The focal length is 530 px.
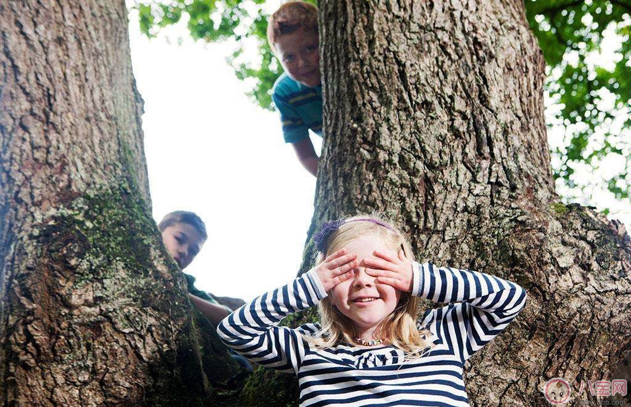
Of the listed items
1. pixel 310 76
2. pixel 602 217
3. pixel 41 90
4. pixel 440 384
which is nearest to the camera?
pixel 440 384

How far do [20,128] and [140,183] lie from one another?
63cm

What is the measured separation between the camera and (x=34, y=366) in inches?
83.4

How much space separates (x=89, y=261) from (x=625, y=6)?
6.11m

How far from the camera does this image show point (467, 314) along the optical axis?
77.8 inches

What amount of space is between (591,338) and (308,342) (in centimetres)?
107

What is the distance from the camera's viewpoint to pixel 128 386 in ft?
7.07

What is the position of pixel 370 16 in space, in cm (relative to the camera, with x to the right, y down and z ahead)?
(28, -95, 271)

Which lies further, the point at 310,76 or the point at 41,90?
the point at 310,76

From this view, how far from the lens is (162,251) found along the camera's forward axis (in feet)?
8.52

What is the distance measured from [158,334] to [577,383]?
1719 mm

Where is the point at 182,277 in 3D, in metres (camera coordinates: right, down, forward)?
(-0.67, 0.37, 2.69)

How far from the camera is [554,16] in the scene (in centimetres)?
601

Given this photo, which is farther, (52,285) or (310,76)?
(310,76)

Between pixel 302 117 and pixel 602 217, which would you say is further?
pixel 302 117

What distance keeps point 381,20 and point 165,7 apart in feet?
19.5

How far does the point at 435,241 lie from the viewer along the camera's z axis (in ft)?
7.30

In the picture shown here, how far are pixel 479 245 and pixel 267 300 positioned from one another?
35.2 inches

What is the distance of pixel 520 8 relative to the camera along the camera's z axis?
2896mm

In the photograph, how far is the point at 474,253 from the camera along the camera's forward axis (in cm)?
216

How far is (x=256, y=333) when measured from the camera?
1.93 meters

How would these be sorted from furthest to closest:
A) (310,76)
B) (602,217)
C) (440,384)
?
(310,76) → (602,217) → (440,384)

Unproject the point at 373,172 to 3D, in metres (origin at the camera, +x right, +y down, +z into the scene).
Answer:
(0.26, -0.14, 2.42)
